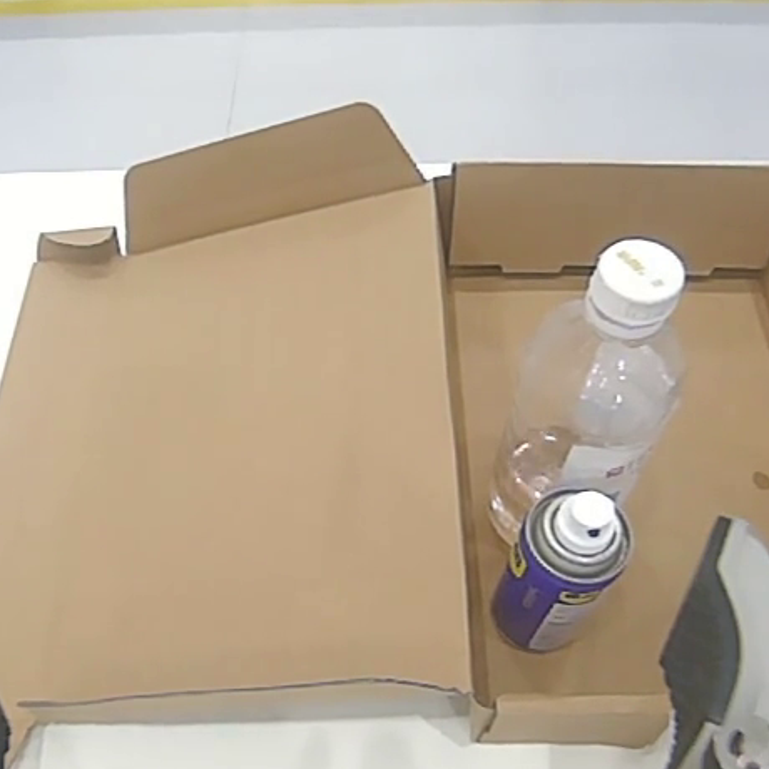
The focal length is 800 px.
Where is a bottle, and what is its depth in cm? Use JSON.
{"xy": [599, 387], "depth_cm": 30.3}
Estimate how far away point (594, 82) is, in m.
1.908
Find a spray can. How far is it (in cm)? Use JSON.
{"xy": [569, 552], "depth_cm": 31.2}
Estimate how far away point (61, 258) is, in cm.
52.8
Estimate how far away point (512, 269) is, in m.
0.509
